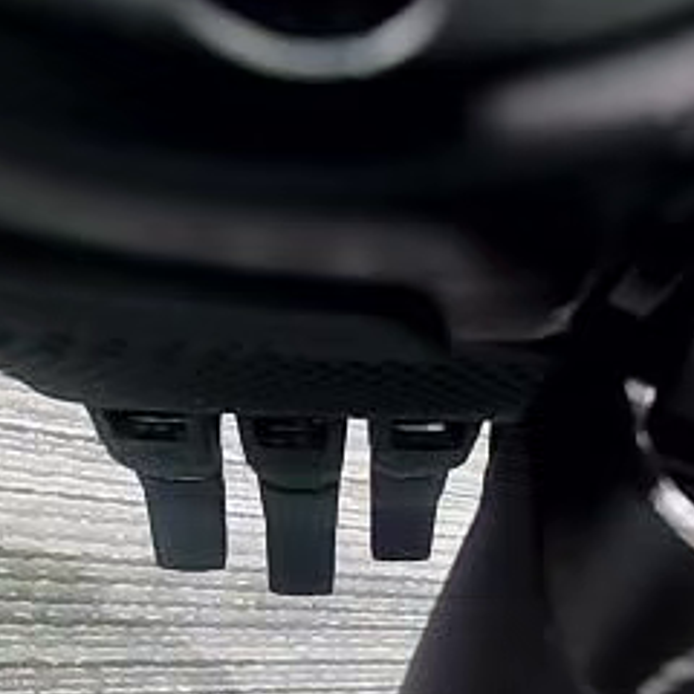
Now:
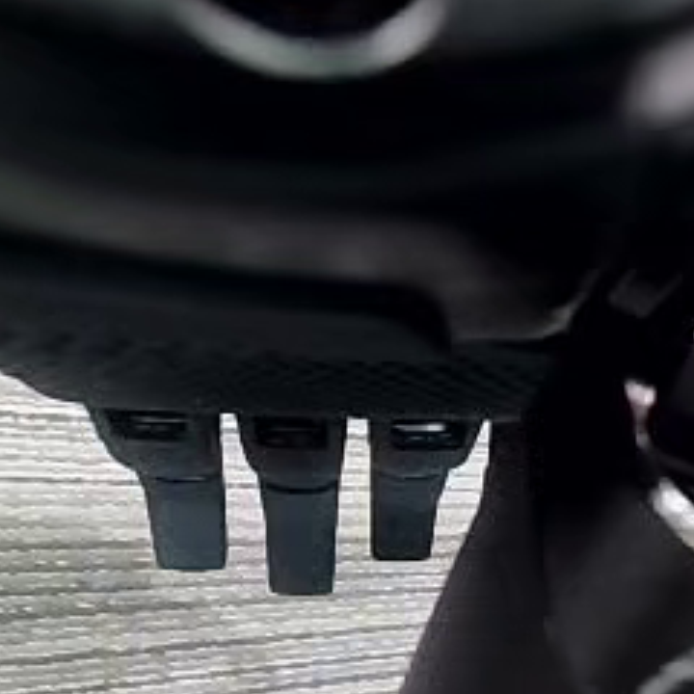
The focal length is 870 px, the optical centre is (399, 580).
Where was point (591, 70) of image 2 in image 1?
on the gripper
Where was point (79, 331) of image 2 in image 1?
on the gripper
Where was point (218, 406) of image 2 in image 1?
on the gripper
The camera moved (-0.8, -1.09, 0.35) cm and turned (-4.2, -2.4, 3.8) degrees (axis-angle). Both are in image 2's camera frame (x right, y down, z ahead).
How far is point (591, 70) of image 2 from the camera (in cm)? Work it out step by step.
Match in image 1: it moves with the camera, so can't triangulate
Depth by eye ≈ 4.4 cm
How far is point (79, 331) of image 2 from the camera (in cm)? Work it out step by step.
Match in image 1: it moves with the camera, so can't triangulate
Depth by eye ≈ 6.3 cm
